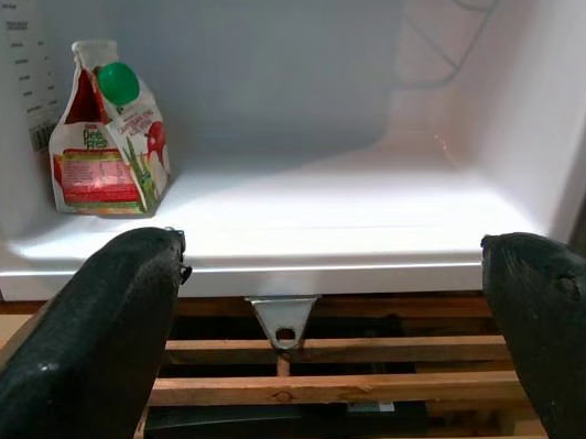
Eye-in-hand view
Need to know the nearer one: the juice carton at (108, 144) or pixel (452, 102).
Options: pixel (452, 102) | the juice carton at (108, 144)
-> the juice carton at (108, 144)
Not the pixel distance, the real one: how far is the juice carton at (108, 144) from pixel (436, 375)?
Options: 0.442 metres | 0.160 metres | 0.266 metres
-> 0.266 metres
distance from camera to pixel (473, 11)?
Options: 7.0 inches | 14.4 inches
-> 14.4 inches
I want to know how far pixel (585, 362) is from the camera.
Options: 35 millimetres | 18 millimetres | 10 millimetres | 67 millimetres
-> 67 millimetres
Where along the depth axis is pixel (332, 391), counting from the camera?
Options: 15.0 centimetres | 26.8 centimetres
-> 26.8 centimetres
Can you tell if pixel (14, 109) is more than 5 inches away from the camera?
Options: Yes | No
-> Yes
